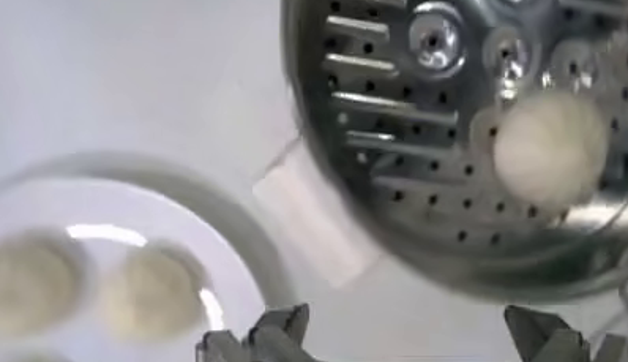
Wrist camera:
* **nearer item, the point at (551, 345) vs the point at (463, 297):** the point at (551, 345)
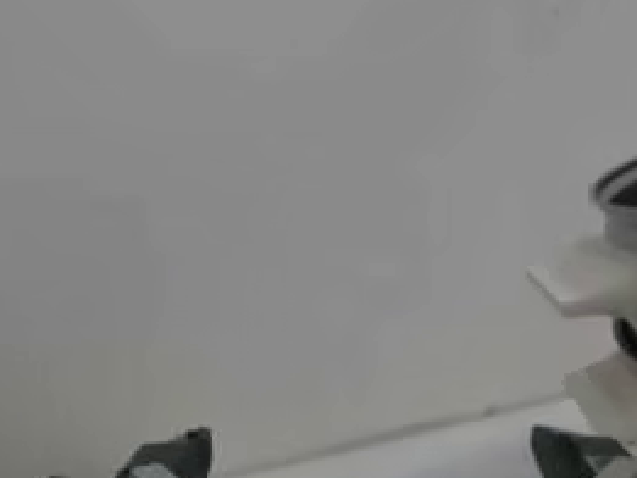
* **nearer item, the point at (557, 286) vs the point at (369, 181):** the point at (557, 286)
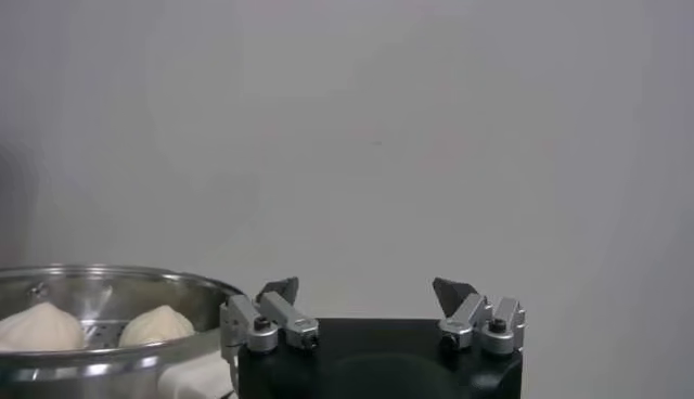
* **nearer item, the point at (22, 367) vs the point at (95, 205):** the point at (22, 367)
